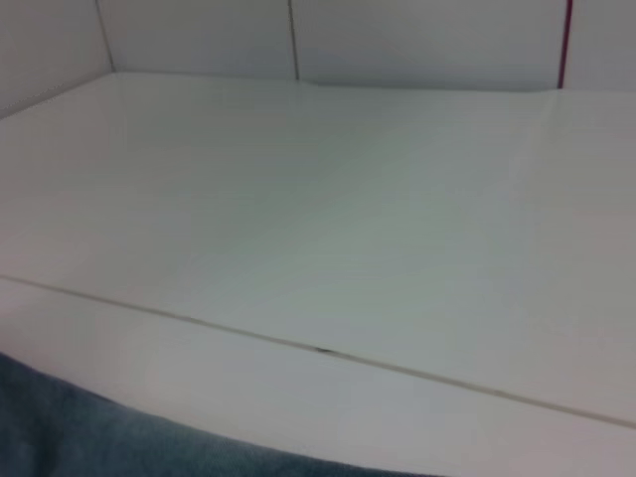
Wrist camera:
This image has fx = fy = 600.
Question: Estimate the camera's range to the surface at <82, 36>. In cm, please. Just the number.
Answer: 105.8

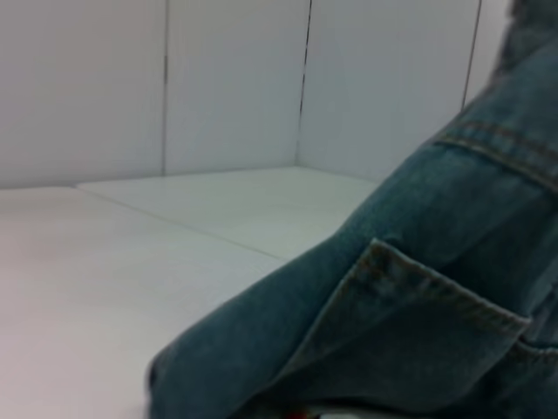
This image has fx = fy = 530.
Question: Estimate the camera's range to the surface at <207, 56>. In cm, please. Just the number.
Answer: 100.0

